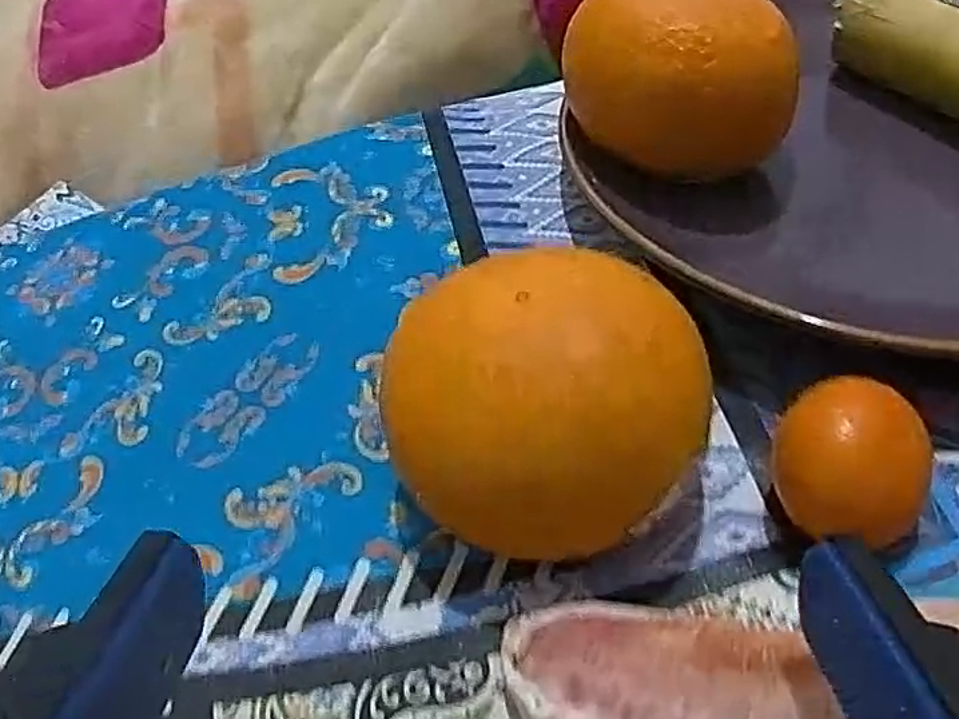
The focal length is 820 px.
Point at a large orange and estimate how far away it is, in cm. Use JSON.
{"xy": [549, 376], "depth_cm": 13.5}
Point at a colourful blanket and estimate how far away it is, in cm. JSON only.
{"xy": [134, 8], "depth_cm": 44.3}
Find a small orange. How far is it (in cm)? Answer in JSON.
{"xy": [852, 443], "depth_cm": 13.8}
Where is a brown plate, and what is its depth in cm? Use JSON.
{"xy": [890, 225], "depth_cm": 21.0}
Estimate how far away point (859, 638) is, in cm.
9.0
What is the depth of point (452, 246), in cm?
23.2
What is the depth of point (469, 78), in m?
0.422
